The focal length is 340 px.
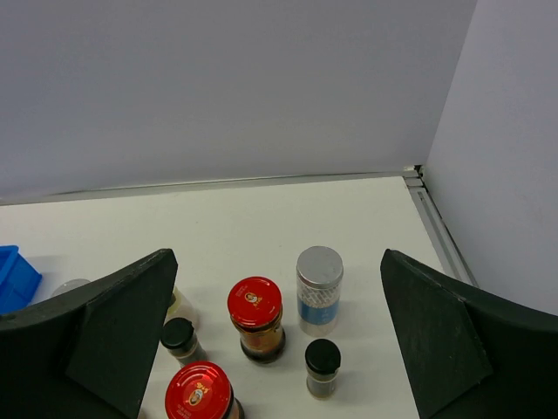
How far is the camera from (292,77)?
0.620 m

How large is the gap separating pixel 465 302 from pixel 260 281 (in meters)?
0.355

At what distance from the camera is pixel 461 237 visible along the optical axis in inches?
25.54

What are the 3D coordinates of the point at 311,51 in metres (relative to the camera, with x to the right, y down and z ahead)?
(0.062, -0.268, 0.588)

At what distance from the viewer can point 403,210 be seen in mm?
675

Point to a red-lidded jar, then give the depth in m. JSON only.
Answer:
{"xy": [257, 316], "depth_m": 0.395}

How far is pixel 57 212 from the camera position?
2.384 feet

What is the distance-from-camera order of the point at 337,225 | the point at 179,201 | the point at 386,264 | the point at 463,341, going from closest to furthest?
the point at 463,341 → the point at 386,264 → the point at 337,225 → the point at 179,201

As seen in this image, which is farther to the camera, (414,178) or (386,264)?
(414,178)

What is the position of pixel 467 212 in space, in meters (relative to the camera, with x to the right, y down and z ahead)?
(0.351, 0.008, 0.623)

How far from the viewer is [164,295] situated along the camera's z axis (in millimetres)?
136

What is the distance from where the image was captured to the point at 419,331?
0.351 ft

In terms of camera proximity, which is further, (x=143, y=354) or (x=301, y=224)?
(x=301, y=224)

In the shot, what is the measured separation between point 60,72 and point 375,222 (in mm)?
629

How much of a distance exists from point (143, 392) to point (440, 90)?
70.4cm

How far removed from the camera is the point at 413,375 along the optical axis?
11.2 centimetres

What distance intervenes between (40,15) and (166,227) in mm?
399

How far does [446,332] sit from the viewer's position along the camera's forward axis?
9.0cm
